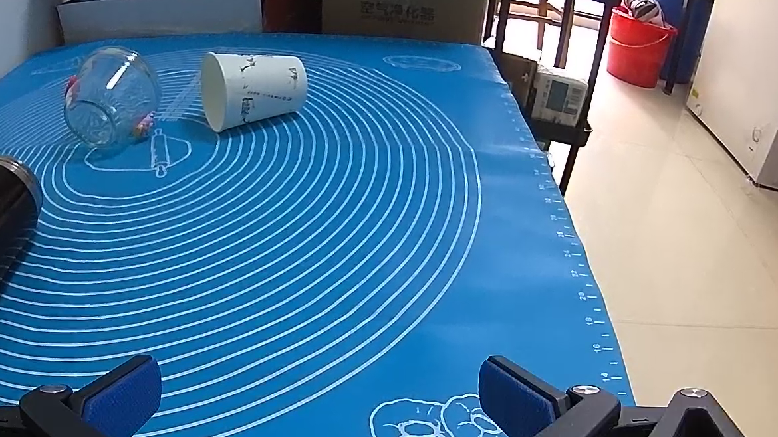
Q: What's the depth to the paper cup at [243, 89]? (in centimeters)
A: 37.5
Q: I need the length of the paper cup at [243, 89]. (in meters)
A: 0.090
